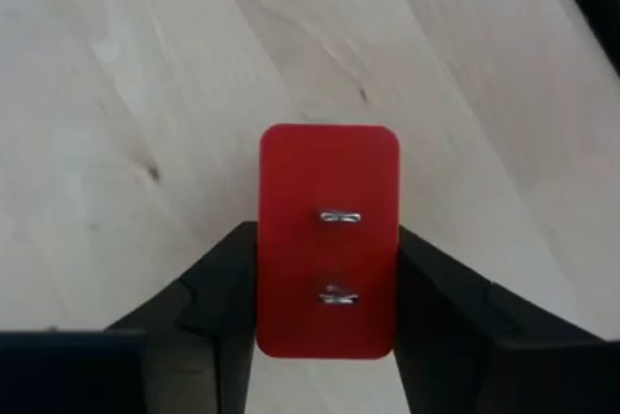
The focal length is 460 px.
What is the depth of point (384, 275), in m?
0.09
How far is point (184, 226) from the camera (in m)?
0.14
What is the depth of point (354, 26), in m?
0.14
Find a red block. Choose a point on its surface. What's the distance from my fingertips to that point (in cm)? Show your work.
Where the fingertips would meet: pixel (317, 243), depth ≈ 11.0 cm
Red block: pixel (329, 239), depth ≈ 8.9 cm
Ahead = object depth − fingertip depth = 8.9 − 11.0 = -2.1 cm
Right of the fingertips ≈ 0.0 cm
Down from the fingertips ≈ -0.4 cm
Straight-line distance = √(ahead² + right² + down²) = √((-2.1)² + 0.0² + (-0.4)²) = 2.1 cm
